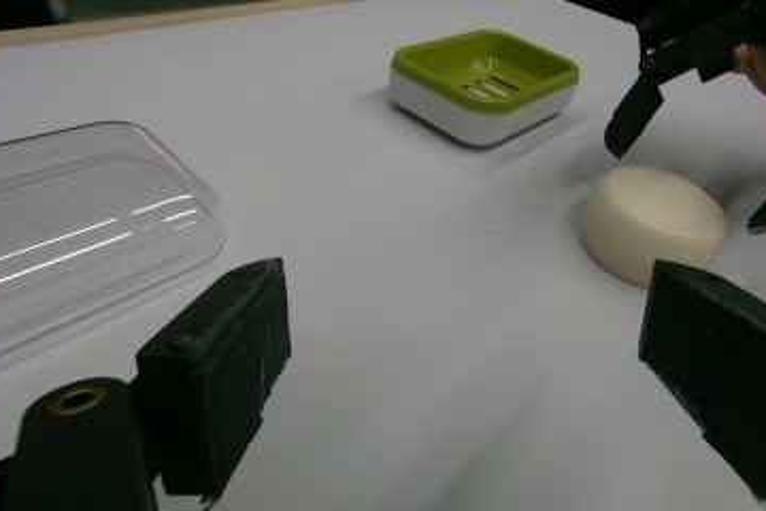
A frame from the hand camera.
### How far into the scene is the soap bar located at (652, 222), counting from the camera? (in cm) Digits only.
21.6

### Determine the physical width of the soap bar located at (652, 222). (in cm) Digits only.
6.4

